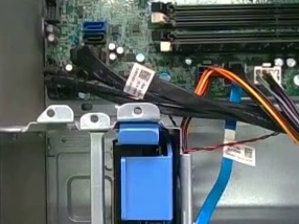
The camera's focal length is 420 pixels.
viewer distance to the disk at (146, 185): 6.7 inches
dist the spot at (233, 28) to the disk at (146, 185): 6.8 inches
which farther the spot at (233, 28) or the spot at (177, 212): the spot at (233, 28)
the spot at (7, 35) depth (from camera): 9.1 inches
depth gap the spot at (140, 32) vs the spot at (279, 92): 1.9 inches
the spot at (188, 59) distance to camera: 11.8 inches
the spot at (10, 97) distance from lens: 9.1 inches
